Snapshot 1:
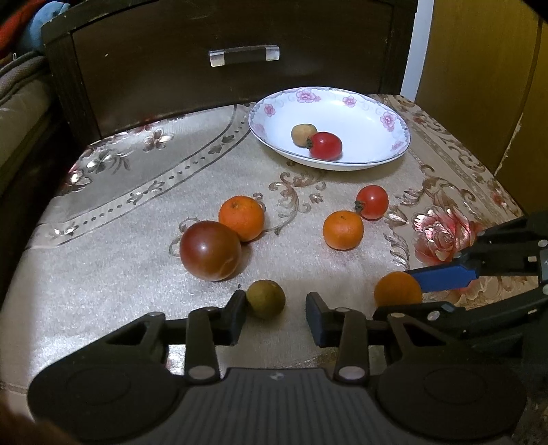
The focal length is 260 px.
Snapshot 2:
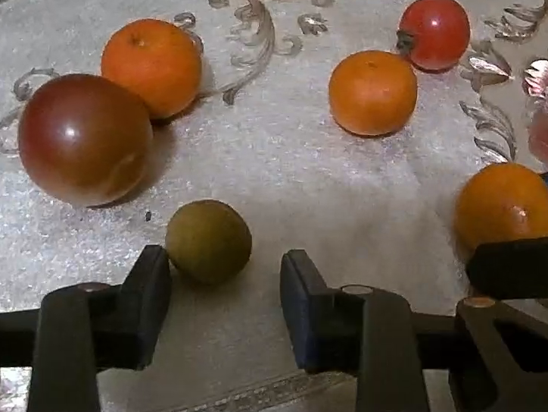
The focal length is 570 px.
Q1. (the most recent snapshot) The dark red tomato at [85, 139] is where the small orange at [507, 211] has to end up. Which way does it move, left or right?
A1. Left

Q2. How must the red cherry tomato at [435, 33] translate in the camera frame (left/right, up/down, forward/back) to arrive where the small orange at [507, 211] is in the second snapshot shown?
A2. Right 0.5 cm / down 6.0 cm / back 4.8 cm

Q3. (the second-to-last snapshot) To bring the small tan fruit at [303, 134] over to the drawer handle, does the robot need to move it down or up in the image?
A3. Up

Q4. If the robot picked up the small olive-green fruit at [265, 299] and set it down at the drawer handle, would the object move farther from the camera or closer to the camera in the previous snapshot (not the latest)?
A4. Farther

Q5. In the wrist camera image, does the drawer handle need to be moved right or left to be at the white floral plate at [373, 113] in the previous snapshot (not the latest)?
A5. Right

